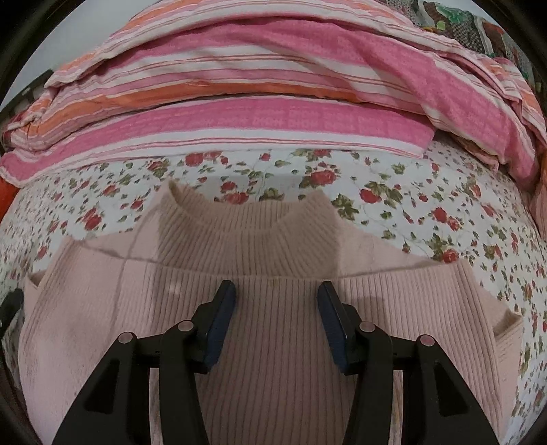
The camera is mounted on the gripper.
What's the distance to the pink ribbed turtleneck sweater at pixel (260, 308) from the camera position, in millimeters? 113
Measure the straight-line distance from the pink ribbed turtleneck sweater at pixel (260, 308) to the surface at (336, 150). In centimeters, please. 16.7
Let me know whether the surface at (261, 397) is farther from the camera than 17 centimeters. No.
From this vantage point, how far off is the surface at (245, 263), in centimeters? 13.1
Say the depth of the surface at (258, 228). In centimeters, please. 14.4
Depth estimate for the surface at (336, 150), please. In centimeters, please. 19.7
